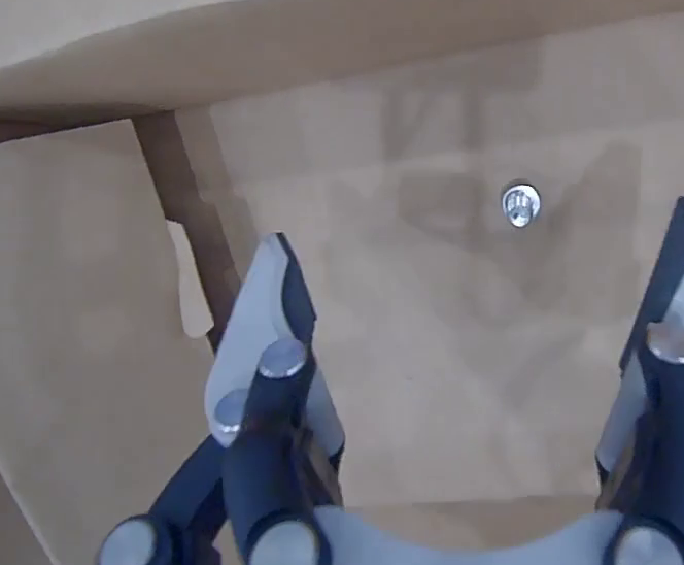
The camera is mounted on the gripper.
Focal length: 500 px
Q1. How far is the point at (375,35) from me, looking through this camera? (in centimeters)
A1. 11.6 centimeters

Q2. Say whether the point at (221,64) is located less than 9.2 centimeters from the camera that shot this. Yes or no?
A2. no

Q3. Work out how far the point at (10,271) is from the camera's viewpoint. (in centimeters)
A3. 14.8 centimeters

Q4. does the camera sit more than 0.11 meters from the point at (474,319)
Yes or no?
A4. yes

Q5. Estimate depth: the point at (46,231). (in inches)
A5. 5.9 inches

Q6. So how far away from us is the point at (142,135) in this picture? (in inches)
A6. 7.1 inches

